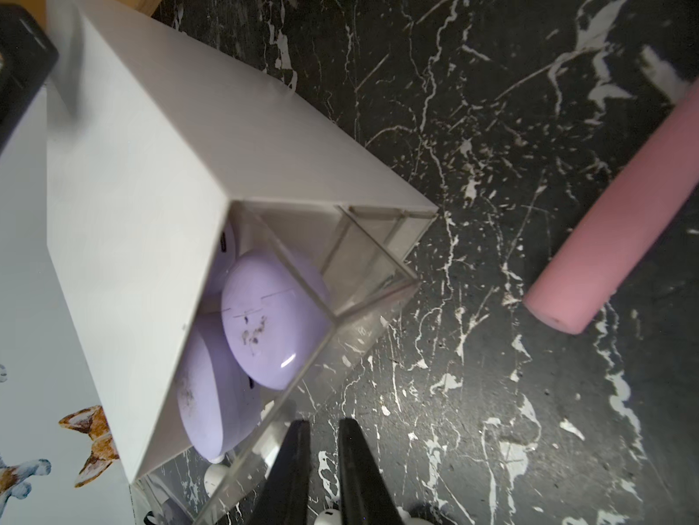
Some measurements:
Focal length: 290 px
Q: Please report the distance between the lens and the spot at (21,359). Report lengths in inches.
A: about 19 inches
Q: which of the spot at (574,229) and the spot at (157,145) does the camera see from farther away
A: the spot at (574,229)
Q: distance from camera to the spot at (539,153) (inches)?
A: about 6 inches
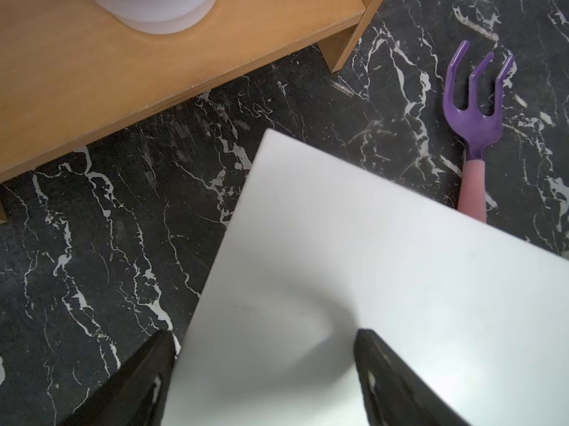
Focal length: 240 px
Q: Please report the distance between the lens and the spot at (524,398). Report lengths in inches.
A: about 4 inches
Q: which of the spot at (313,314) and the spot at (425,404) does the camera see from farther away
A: the spot at (313,314)
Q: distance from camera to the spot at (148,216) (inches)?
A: about 9 inches
